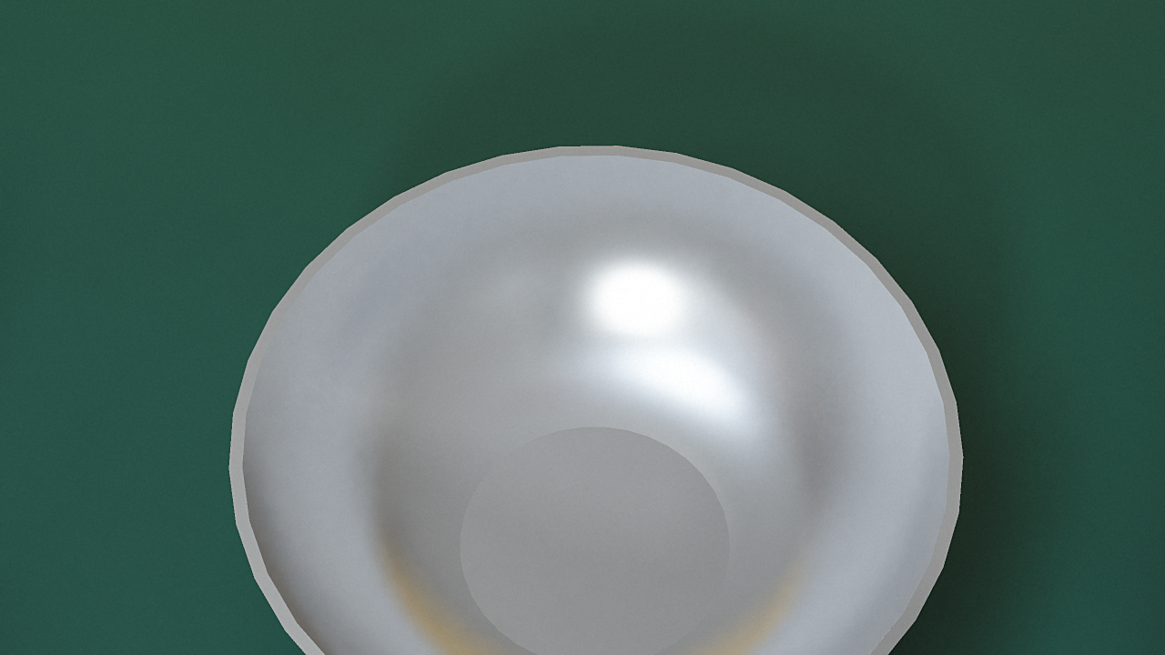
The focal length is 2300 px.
What distance separates point x=649, y=570 from the camera?

Approximately 21.9 in.

what is distance of the bowl near x=595, y=423 to the camera

22.8 in, roughly.

What is the distance between the camera and point x=878, y=511?

Maybe 21.3 in.

please estimate depth for point x=511, y=473

22.5 in.

Where along the depth axis is point x=537, y=298, counting from the camera?

Roughly 22.9 in.

